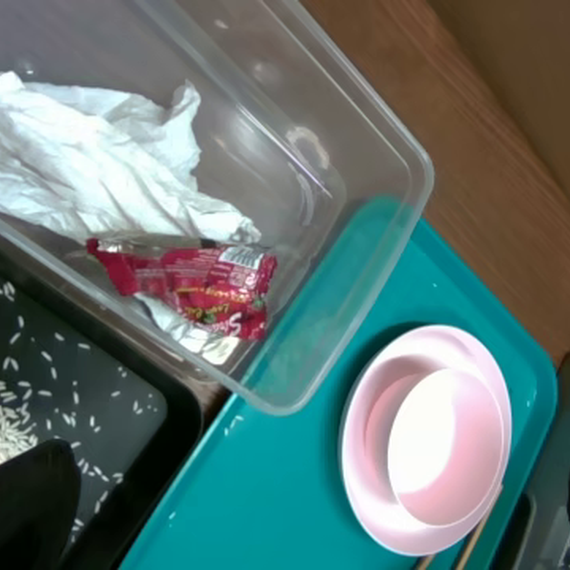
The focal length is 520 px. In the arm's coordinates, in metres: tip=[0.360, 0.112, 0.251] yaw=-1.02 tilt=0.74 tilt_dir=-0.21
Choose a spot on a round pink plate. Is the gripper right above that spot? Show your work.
Round pink plate: at (431, 349)
Going straight down, the gripper lands at: (102, 359)
Offset right in the image ≈ 0.256 m
Offset up in the image ≈ 0.000 m
Image right, in the arm's axes = (cos(yaw), sin(yaw)) = (cos(-1.02), sin(-1.02)) = (0.523, -0.852)
Image up, in the arm's axes = (-sin(yaw), cos(yaw)) = (0.852, 0.523)
Move = offset right × image right + offset up × image up = 0.256 × (0.523, -0.852) + 0.000 × (0.852, 0.523) = (0.134, -0.218) m
New position = tip + move = (0.360, 0.112) + (0.134, -0.218) = (0.494, -0.106) m
Distance to move = √(0.134² + (-0.218)²) = 0.256 m
Lined up (within 0.02 m)? 0.256 ≥ 0.02, so no
